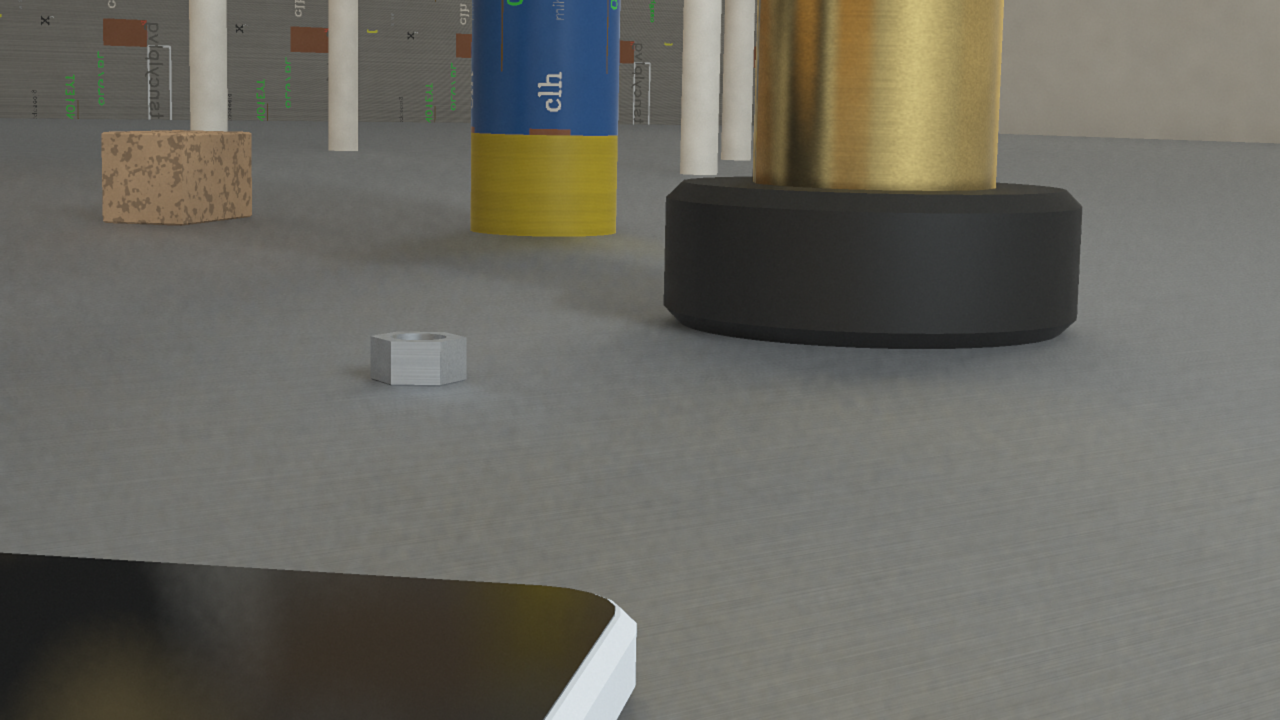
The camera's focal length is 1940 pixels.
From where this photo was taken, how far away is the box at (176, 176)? about 78.8 cm
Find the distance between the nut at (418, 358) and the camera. about 36.8 cm
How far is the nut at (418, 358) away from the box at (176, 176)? about 45.1 cm
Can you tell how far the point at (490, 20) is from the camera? about 76.9 cm
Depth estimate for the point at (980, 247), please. about 43.6 cm
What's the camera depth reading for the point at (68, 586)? about 18.3 cm
